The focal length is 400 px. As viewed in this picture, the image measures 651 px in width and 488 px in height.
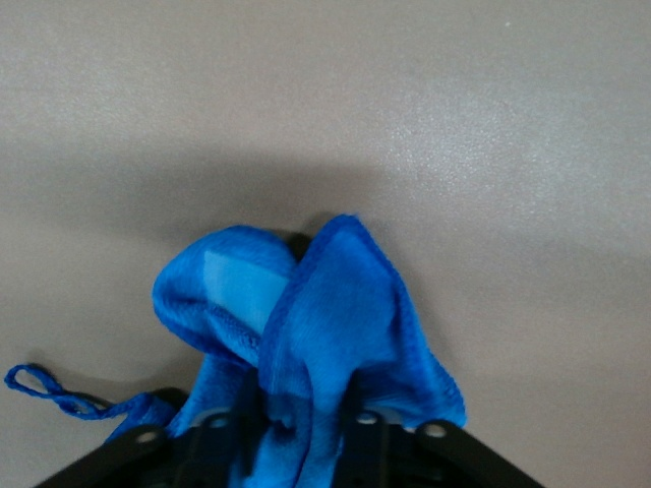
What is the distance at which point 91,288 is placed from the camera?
6.39 inches

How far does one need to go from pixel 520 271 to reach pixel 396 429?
78 millimetres

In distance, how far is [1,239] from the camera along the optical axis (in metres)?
0.16

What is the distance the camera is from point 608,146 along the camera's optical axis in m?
0.14

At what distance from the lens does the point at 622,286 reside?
151 millimetres

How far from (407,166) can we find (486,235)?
0.04 meters

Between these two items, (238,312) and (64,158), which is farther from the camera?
(64,158)

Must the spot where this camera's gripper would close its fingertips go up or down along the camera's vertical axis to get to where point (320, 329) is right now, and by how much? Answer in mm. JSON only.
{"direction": "up", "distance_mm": 33}

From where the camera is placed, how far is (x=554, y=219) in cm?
14.8

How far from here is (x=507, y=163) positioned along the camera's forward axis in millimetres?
145

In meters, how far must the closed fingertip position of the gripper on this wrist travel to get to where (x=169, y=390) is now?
0.06

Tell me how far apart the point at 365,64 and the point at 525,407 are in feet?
0.49

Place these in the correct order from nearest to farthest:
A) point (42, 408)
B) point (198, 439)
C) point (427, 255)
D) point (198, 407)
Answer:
point (198, 439) → point (198, 407) → point (427, 255) → point (42, 408)

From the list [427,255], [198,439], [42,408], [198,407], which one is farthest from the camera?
[42,408]

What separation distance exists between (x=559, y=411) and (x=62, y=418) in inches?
8.47

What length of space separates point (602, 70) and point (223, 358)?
0.551 ft

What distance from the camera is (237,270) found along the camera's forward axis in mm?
131

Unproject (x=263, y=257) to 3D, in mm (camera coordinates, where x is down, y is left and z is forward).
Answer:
(4, 21, 132)

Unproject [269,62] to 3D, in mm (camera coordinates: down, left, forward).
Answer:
(-67, 21, 143)

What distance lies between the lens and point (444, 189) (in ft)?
0.48

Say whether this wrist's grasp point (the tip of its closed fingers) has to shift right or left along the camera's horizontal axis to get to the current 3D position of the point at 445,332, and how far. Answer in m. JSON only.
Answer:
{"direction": "right", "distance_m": 0.058}

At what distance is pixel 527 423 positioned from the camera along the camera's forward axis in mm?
163

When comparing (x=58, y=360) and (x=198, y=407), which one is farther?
(x=58, y=360)

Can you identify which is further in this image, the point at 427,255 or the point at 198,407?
the point at 427,255

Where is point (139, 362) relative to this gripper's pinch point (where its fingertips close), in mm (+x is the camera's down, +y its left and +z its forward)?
(-10, 70, 3)

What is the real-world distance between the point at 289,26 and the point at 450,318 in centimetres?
12.6

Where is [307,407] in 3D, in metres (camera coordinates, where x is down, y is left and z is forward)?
(0.051, 0.006, 0.124)
